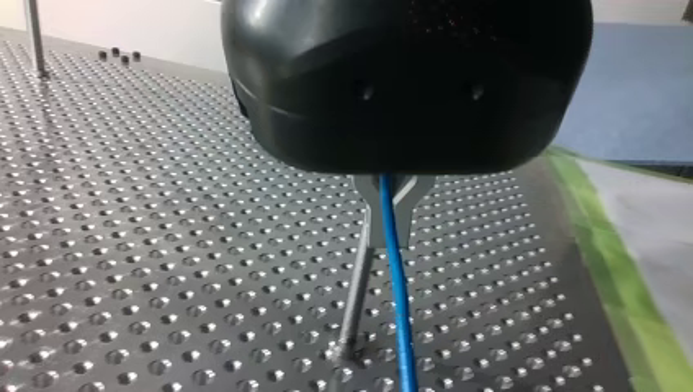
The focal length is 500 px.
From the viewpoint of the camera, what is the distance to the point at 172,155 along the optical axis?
41.6 centimetres

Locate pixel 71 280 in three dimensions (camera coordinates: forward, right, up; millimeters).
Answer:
(262, -148, -36)

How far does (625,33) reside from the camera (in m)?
0.892

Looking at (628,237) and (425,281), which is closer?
(425,281)

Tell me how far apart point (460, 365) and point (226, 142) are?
0.993 ft

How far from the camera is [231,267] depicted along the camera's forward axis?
297 mm

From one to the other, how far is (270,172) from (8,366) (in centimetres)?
24.6

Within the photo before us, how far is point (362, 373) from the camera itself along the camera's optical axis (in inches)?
9.45

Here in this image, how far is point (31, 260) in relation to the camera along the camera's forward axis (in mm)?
270

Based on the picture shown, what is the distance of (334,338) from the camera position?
0.845 feet

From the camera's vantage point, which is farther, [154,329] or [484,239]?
[484,239]

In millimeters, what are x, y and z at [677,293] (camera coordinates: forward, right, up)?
(366, 239, -60)

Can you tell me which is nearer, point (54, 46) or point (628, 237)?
point (628, 237)

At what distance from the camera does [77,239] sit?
0.294 m

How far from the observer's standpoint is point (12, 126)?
0.412 m

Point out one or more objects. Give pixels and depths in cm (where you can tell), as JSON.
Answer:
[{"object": "cable", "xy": [396, 286]}, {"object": "thin grey post", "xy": [355, 294], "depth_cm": 23.5}]

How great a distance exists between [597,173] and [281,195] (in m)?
0.389

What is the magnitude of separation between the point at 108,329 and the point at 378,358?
13.1 cm
